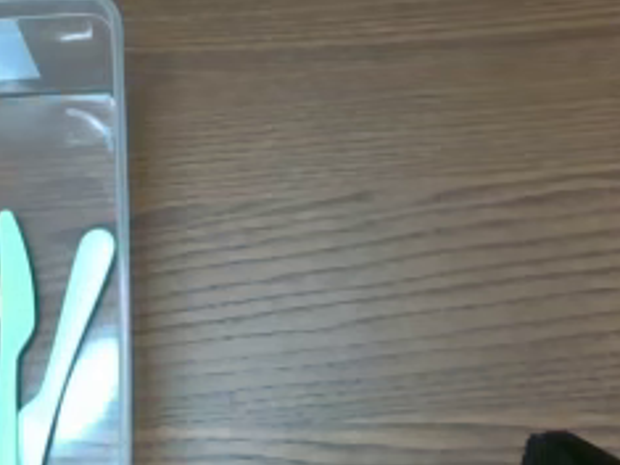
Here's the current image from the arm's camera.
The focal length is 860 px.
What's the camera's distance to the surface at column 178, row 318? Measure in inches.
18.3in.

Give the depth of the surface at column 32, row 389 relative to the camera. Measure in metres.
0.443m.

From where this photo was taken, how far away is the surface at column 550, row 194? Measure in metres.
0.501m.

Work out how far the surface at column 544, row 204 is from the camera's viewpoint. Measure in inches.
19.6in.

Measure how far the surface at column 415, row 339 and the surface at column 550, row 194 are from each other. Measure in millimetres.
109mm.

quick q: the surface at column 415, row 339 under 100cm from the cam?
Yes.

